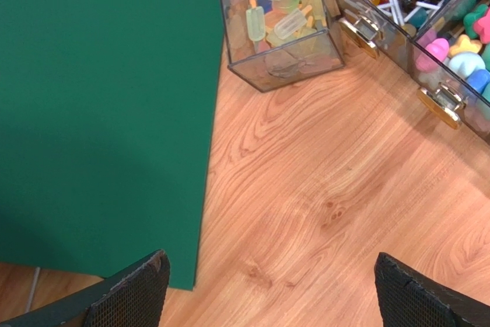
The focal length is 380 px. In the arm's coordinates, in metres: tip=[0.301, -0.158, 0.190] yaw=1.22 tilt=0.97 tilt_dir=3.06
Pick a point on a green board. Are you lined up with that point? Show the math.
Green board: at (70, 131)
Where the gripper would land, going straight down: (348, 244)
Gap right in the image ≈ -0.265 m
Gap up in the image ≈ 0.107 m
Image right, in the arm's axes = (cos(yaw), sin(yaw)) = (cos(1.22), sin(1.22)) = (0.344, 0.939)
Image up, in the arm's axes = (-sin(yaw), cos(yaw)) = (-0.939, 0.344)
Move = gap right × image right + gap up × image up = -0.265 × (0.344, 0.939) + 0.107 × (-0.939, 0.344) = (-0.192, -0.212) m
New position = tip + move = (0.301, -0.158) + (-0.192, -0.212) = (0.109, -0.370) m
Length of the move = √((-0.192)² + (-0.212)²) = 0.286 m
Lined up (within 0.02 m)? 0.286 ≥ 0.02, so no
